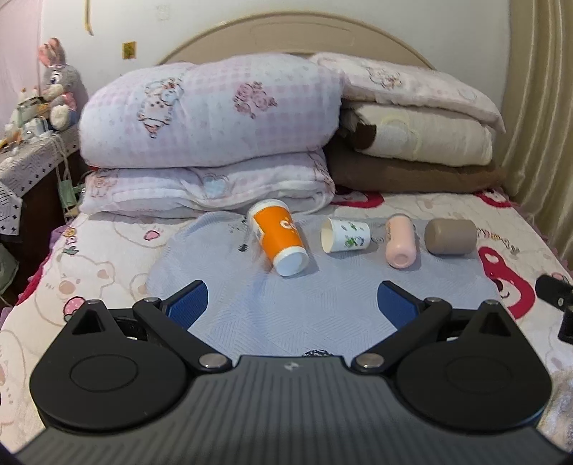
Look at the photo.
Prompt: Let's figure out how wide the small white cup at (345, 235) is. Report lengths in inches. Tell me briefly.
Response: Maybe 2.3 in.

Prompt: Camera distance of the small white cup at (345, 235) (inches)? Tell me briefly.
Response: 19.1 in from the camera.

Prompt: what length is the orange paper cup at (279, 235)
Report lengths in inches. Tell me briefly.
Response: I make the orange paper cup at (279, 235) about 6.2 in.

Prompt: Distance from the orange paper cup at (279, 235) to the small white cup at (345, 235) (inches)? Tell me briefly.
Response: Close to 4.8 in.

Prompt: Estimate, in the real 3D scene, the distance from the pale blue cloth at (315, 304) to the pink cup at (399, 241). Report lengths in inches. Tell me briefly.
Response: Around 7.8 in, point to point.

Prompt: How far back from the lens is the taupe cup at (450, 236) (inches)? Tell me briefly.
Response: Looks like 18.6 in.

Prompt: What's the z-distance of the orange paper cup at (279, 235) from the camera (inches)? Tell me briefly.
Response: It's 18.2 in away.

